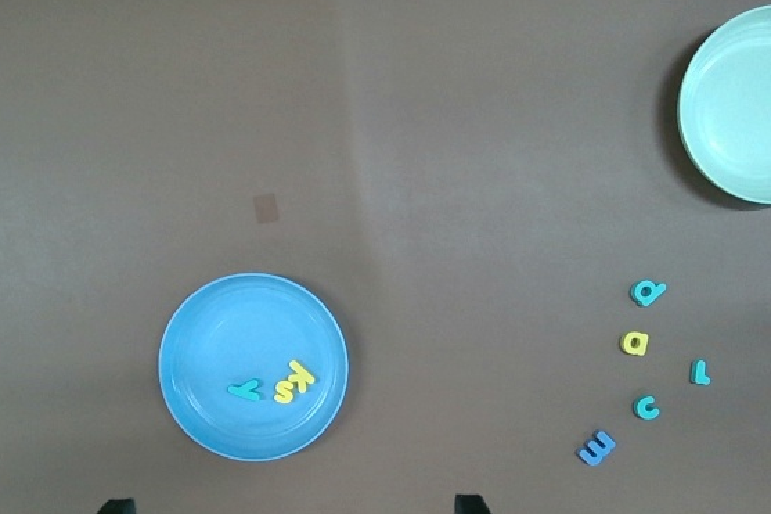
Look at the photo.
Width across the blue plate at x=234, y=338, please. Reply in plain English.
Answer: The blue plate at x=234, y=338 has a width of 19.7 cm.
